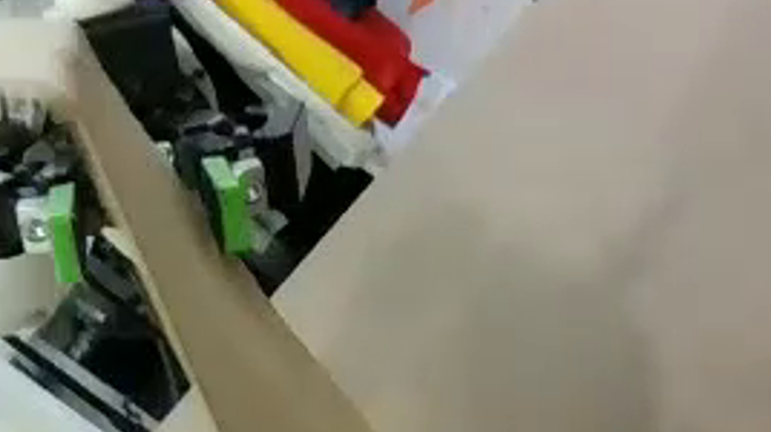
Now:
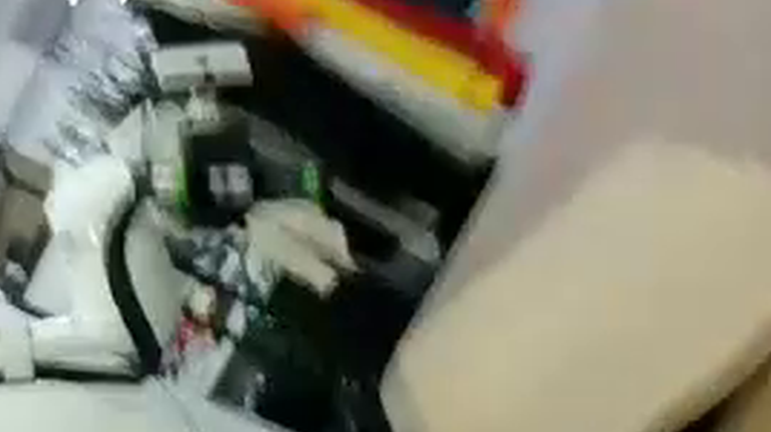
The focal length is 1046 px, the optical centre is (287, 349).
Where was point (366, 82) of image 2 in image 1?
[238, 62]
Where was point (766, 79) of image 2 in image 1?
[626, 334]
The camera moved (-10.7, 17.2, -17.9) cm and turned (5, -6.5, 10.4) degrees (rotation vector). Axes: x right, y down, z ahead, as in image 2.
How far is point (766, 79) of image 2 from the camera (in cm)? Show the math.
Match in image 1: (626, 334)
Lens distortion: too large to triangulate
Estimated depth ≈ 60.4 cm
